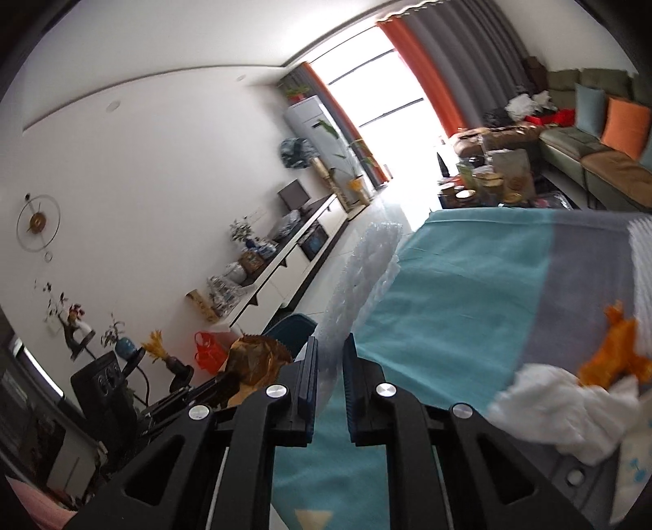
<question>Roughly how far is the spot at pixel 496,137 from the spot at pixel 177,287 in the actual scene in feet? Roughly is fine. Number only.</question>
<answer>9</answer>
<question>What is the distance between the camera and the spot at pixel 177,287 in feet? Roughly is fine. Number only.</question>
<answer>5</answer>
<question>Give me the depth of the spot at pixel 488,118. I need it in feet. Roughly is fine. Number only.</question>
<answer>6</answer>
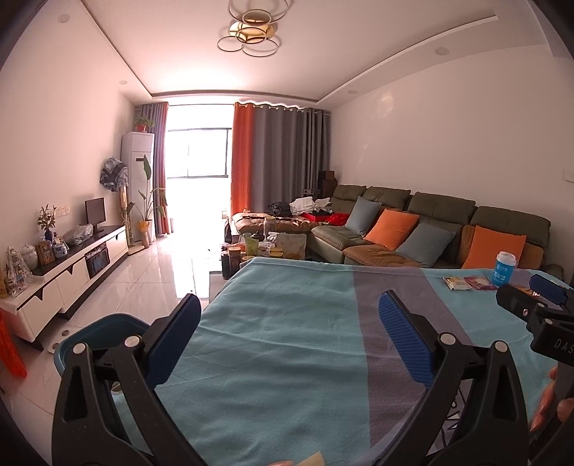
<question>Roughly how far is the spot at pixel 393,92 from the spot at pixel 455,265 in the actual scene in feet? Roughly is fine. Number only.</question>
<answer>7</answer>
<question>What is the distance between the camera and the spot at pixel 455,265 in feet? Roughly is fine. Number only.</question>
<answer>4</answer>
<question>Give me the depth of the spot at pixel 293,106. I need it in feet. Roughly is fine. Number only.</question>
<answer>11</answer>
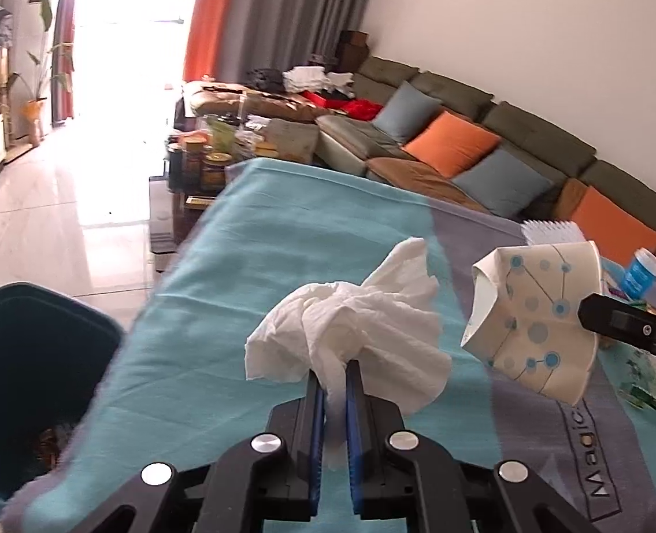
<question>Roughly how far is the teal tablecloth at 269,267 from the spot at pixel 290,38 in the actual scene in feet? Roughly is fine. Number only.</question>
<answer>12</answer>
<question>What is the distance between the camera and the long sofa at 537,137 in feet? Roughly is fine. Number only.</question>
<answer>5</answer>
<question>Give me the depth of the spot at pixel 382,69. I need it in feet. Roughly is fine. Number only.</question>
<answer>8</answer>
